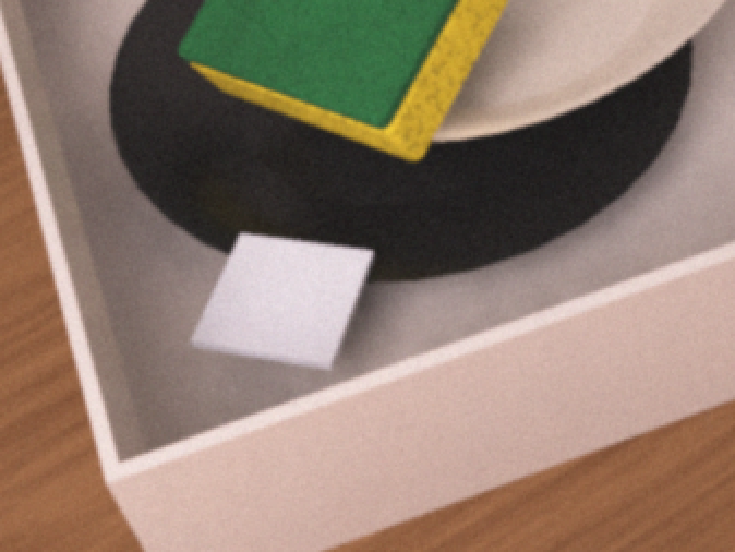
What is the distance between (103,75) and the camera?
47.7 centimetres

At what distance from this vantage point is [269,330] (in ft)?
1.189

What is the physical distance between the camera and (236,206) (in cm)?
41.1

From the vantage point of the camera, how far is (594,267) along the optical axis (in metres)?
0.397

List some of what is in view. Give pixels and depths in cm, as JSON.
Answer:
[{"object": "sponge", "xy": [345, 27], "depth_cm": 37.5}, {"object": "tile", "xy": [284, 302], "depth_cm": 36.9}]

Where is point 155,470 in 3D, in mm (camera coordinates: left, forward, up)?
(51, 287, -47)

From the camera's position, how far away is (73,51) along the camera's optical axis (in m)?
0.488

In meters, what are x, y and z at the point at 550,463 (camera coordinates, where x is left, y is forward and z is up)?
(-0.053, 0.357, -0.055)

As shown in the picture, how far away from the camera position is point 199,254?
41.6 cm

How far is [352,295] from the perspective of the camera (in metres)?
0.368

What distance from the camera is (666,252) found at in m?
0.398
